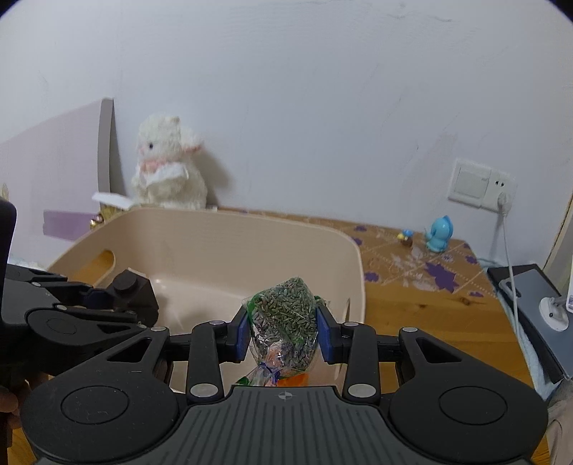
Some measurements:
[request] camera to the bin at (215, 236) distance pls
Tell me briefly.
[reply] The bin at (215, 236) is at a depth of 312 mm.
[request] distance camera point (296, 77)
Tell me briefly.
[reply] The camera's distance to point (296, 77) comes out to 421 mm.
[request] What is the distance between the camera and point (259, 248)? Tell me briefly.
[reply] The camera sees point (259, 248) at a depth of 305 mm.
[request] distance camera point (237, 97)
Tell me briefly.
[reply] The range from the camera to point (237, 97) is 459 mm.
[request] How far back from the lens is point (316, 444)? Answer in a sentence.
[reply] Seen from the camera, point (316, 444) lies at a depth of 42 mm.
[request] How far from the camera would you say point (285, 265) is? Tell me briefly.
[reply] The distance from the camera to point (285, 265) is 307 mm.
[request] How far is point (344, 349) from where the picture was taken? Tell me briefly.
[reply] The camera sees point (344, 349) at a depth of 93 mm.
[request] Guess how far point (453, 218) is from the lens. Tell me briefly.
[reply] In camera coordinates, point (453, 218) has a depth of 500 mm.
